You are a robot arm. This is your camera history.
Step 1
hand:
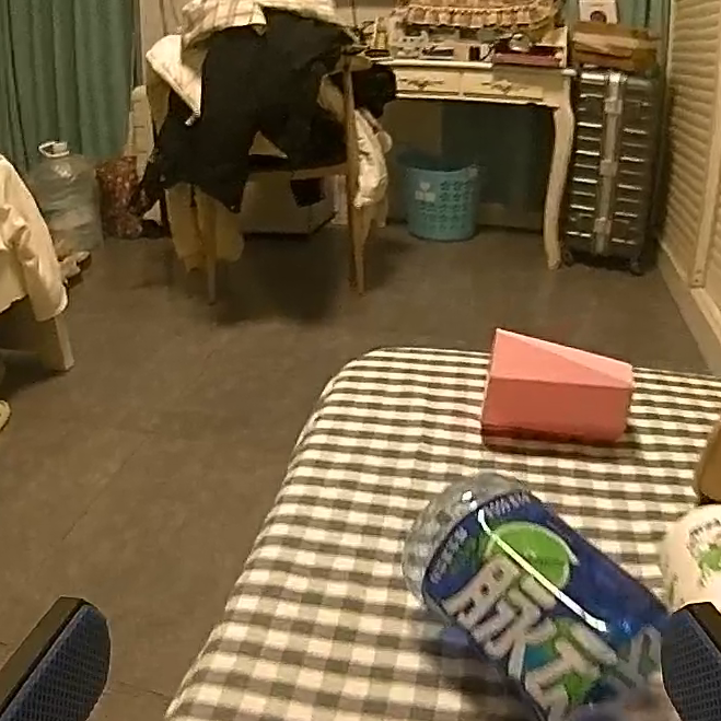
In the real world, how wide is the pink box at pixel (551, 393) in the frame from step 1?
Approx. 6.3 centimetres.
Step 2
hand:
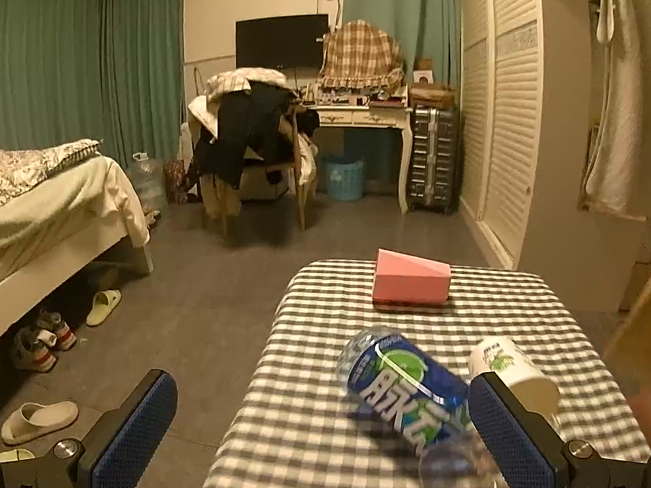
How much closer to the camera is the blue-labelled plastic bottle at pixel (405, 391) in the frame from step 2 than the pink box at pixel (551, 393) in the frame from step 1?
17.6 centimetres.
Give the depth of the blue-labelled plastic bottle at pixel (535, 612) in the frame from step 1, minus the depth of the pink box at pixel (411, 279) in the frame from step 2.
-18.5 centimetres.
